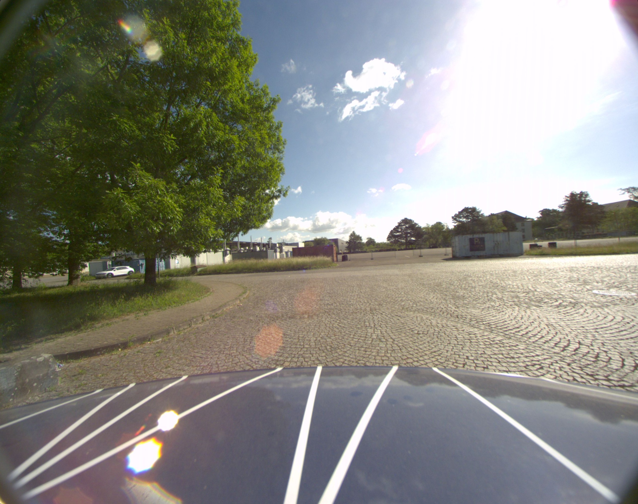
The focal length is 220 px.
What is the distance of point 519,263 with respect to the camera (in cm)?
1630

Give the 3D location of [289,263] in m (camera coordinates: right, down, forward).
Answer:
(-3.61, 1.03, 25.95)

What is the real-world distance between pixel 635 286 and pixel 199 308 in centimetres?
1415

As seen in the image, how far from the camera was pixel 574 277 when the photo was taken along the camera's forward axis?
9.51 metres

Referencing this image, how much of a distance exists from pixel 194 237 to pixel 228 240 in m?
7.50

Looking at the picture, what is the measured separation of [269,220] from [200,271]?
68.8ft

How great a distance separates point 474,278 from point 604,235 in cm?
10573

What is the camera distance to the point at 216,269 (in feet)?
90.2

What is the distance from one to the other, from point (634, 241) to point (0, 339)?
40994 mm

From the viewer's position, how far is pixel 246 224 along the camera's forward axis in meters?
11.2

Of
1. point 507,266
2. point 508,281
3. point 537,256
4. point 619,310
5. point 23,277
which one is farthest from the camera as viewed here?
point 537,256

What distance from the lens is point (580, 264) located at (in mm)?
13720

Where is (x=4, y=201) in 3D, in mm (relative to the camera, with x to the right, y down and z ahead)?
(-9724, -1628, 6907)

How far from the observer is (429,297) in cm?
757

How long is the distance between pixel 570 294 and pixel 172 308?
1236 centimetres

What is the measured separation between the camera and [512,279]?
32.5 feet

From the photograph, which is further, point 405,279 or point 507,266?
point 507,266

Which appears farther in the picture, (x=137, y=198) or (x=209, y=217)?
(x=209, y=217)

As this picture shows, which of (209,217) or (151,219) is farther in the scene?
(209,217)

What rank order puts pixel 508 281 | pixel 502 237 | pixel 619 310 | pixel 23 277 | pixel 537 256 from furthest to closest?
1. pixel 502 237
2. pixel 537 256
3. pixel 23 277
4. pixel 508 281
5. pixel 619 310

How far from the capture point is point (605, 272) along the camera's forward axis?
10.1m

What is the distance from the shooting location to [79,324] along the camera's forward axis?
5322mm

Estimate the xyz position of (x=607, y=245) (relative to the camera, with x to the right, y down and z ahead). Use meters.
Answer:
(29.39, -0.90, 22.92)
